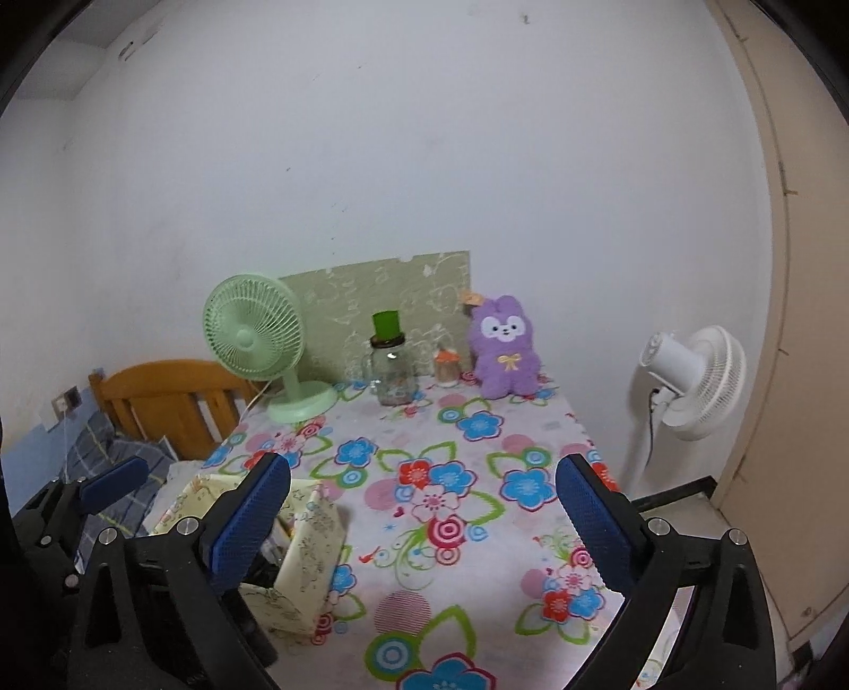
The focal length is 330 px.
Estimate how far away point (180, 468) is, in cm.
66.3
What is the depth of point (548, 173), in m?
0.599
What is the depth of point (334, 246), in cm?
69.1
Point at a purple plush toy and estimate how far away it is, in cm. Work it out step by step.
Pixel: (502, 331)
Edges: (474, 352), (532, 342)
Size in the image = √((532 − 474)² + (352 − 342)²) = 59 px
Actual size ≈ 12.3 cm
Depth = focal length × actual size ÷ size in the image = 330 × 12.3 ÷ 59 = 68.8 cm
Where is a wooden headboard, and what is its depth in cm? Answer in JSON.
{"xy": [152, 401], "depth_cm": 84.6}
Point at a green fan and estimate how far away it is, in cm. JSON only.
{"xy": [252, 315], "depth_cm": 52.0}
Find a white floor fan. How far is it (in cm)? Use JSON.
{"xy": [700, 372], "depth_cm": 54.3}
